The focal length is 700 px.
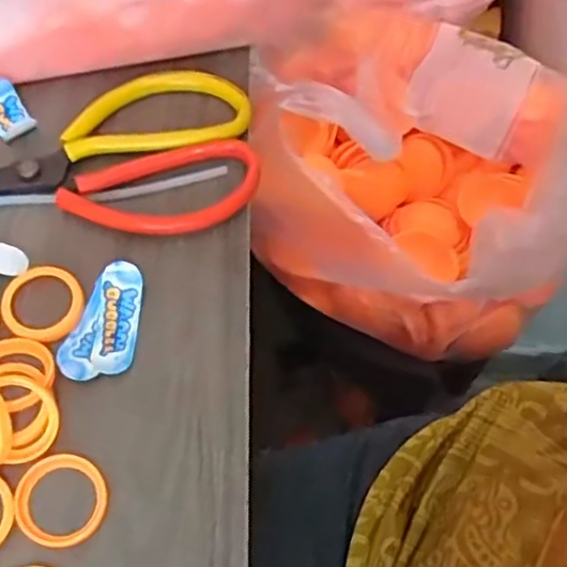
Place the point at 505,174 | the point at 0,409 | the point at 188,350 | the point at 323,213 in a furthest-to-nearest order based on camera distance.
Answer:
the point at 505,174
the point at 323,213
the point at 188,350
the point at 0,409

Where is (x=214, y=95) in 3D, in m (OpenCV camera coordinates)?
(-0.035, -0.092, 0.356)

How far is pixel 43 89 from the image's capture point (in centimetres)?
35.7

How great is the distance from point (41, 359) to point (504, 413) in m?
0.22

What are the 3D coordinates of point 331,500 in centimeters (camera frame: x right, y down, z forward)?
(2.5, 11.2, 35.7)

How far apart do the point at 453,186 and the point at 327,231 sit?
0.563ft

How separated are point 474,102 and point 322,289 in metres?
0.21

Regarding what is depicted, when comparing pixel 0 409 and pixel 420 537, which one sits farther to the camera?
pixel 420 537

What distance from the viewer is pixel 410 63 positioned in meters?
0.65

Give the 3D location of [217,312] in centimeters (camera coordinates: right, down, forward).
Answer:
(-2.8, 1.3, 30.2)

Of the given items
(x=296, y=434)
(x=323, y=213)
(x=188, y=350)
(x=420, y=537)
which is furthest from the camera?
(x=296, y=434)

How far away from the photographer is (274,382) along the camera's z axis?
1.06 metres

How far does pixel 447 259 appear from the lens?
559mm

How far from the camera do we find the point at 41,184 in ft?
1.05

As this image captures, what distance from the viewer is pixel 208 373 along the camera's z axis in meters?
0.29

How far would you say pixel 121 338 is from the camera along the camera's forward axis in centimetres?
29.3

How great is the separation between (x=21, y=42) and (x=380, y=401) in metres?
0.85

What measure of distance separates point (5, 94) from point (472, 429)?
28.1 cm

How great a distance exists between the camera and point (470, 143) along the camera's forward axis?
24.02 inches

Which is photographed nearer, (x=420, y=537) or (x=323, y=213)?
(x=420, y=537)

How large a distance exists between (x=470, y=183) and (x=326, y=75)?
153 mm

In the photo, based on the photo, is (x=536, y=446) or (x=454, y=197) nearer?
(x=536, y=446)

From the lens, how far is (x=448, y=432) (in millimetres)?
354
